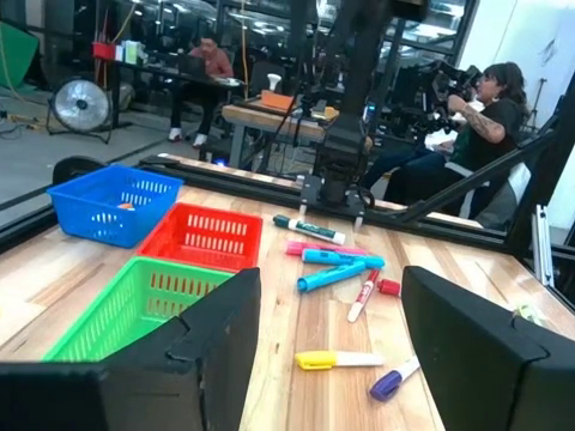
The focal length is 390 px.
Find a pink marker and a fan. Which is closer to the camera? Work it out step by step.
Pink marker: pixel (367, 287), depth ≈ 49.1 cm
Fan: pixel (79, 102), depth ≈ 349.8 cm
Depths: 49.1 < 349.8
Answer: pink marker
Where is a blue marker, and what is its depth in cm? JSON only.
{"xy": [312, 281], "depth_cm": 46.7}
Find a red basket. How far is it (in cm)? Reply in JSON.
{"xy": [203, 237], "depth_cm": 51.0}
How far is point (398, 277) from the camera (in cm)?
55.7
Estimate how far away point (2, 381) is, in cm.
3.5
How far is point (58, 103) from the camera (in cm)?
348.7
